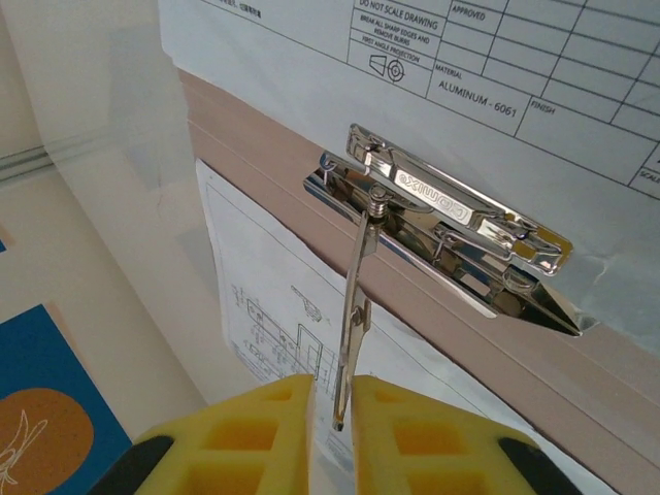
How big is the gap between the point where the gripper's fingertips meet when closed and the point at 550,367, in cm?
6.5

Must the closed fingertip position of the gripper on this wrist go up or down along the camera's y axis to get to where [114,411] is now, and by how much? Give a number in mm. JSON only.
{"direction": "down", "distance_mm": 250}

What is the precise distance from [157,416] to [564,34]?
0.793 metres

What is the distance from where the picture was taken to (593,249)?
0.293 ft

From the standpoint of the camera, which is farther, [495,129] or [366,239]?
[366,239]

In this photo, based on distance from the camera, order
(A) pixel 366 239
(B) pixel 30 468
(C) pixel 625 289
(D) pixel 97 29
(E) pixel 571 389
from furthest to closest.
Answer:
(B) pixel 30 468
(D) pixel 97 29
(A) pixel 366 239
(E) pixel 571 389
(C) pixel 625 289

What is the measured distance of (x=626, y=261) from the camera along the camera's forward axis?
8.5cm

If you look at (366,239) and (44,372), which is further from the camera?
(44,372)

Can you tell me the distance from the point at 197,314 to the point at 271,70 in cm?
33.6

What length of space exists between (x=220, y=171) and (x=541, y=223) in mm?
164

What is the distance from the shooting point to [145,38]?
20.6 cm

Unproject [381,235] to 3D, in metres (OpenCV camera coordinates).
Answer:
(0.018, -0.004, 0.137)

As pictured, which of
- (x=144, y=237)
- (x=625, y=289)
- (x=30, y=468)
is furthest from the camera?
(x=30, y=468)

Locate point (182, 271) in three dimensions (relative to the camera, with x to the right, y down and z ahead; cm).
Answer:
(-13.9, 2.3, 38.6)

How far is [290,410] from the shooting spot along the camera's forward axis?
0.236 feet

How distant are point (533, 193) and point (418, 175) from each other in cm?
3.1

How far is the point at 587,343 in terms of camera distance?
102 millimetres

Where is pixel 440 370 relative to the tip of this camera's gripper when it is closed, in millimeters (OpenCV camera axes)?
(41, 13, 59)

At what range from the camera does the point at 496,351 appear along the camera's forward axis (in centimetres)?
12.8

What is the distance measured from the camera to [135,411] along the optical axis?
704 millimetres

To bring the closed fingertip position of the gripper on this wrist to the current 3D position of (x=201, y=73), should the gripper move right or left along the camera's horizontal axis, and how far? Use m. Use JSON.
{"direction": "left", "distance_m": 0.056}

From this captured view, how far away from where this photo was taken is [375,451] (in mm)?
60

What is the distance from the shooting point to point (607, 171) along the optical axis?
0.259 ft

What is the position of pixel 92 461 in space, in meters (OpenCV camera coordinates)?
(-0.389, 0.353, 0.661)

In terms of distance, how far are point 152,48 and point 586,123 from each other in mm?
206

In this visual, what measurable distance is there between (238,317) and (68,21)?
0.806 ft

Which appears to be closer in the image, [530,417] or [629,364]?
[629,364]
